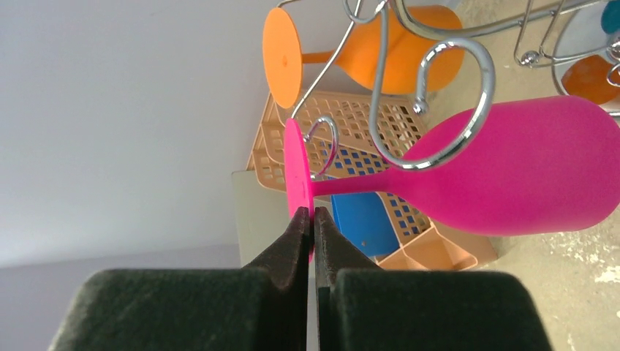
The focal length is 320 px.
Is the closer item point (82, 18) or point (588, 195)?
point (588, 195)

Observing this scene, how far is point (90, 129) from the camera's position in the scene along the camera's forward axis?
50.9 centimetres

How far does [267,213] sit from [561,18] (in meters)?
0.523

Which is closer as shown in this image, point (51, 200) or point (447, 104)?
point (447, 104)

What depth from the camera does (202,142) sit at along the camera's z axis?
1.989 feet

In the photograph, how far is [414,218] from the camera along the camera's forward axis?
544mm

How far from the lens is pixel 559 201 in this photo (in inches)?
6.26

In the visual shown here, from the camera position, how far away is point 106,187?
0.638 metres

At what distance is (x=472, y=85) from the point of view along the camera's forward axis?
18.83 inches

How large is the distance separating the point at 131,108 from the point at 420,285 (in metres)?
0.569

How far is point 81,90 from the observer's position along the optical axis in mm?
449

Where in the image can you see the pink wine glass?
(526, 172)

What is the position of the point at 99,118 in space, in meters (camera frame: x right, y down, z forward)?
(-0.341, -0.099, 0.496)

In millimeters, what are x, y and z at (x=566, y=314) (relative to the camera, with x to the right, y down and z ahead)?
(298, 159, 372)

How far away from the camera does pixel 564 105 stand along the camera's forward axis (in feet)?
0.547

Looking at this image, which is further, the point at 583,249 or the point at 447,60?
the point at 583,249

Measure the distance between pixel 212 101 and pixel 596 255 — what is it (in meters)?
0.561

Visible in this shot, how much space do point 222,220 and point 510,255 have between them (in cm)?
70.1
